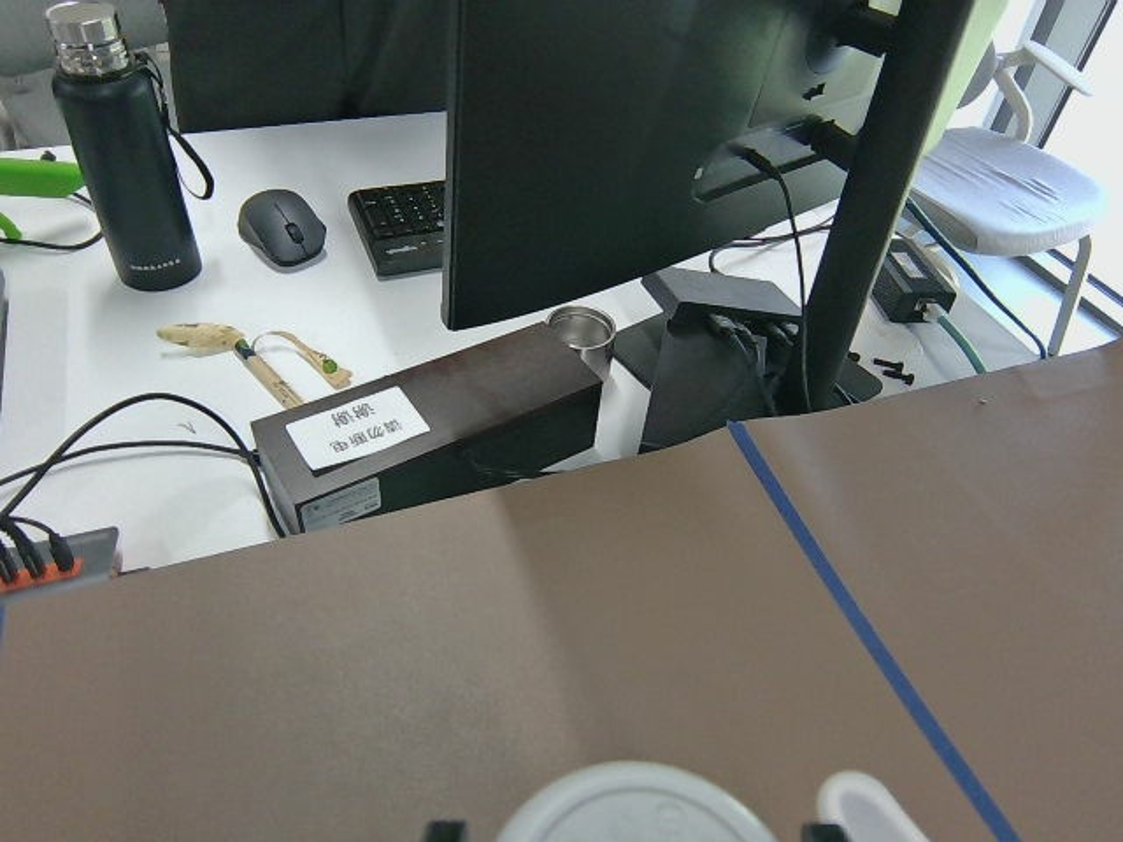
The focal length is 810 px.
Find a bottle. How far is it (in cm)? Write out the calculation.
Pixel: (102, 88)
Endpoints: (76, 159), (166, 128)
Size in pixels = √((166 - 76)² + (159 - 128)²) = 95 px
True size ≈ 7.2 cm
Distance = focal length × true size / size in pixels = 810 × 7.2 / 95 = 61.4 cm
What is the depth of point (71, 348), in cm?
66.0
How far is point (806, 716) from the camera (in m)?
0.37
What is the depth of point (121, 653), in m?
0.37
